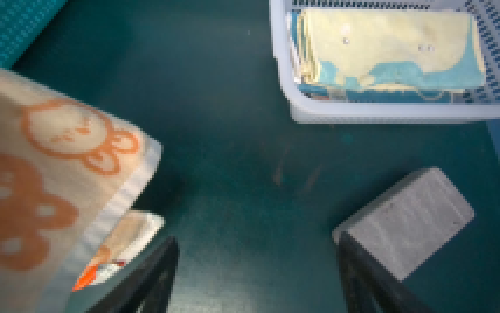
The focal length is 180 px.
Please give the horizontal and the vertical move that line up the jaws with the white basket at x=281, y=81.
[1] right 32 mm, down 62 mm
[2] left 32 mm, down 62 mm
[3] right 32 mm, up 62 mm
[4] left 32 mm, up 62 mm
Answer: [3] right 32 mm, up 62 mm
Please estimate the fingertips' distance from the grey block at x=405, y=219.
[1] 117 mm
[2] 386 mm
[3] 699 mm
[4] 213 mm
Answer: [4] 213 mm
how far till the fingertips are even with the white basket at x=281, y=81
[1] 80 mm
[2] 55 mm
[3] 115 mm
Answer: [3] 115 mm
